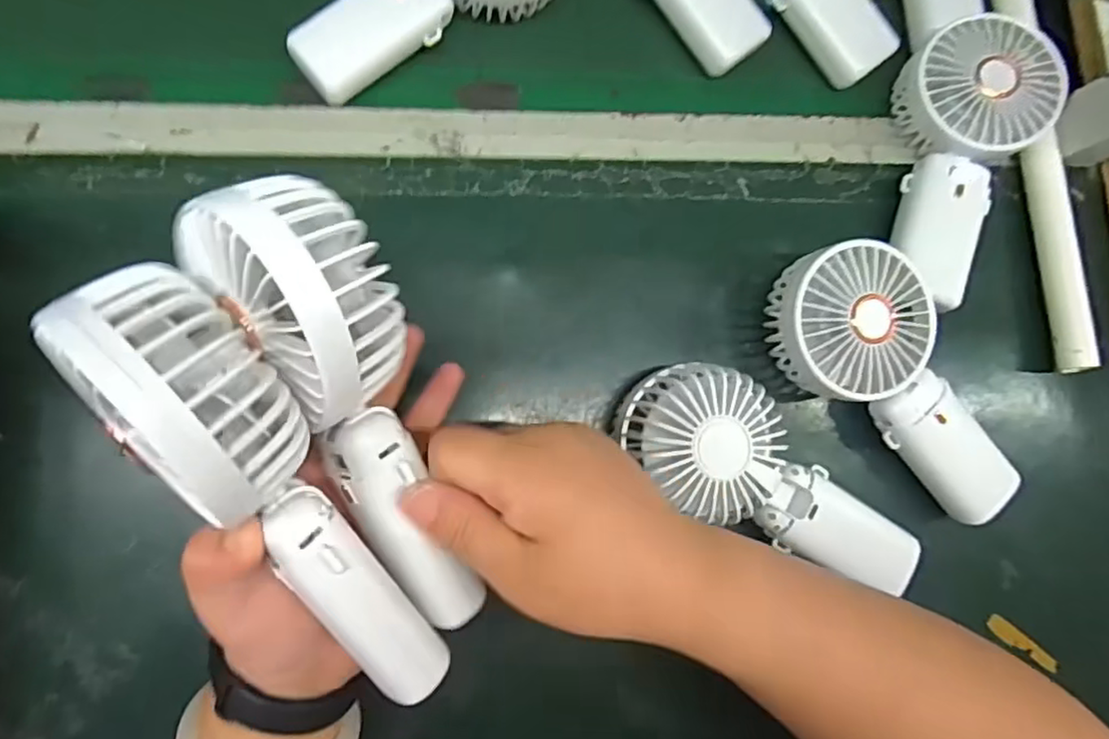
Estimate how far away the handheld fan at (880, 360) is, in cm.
37.3
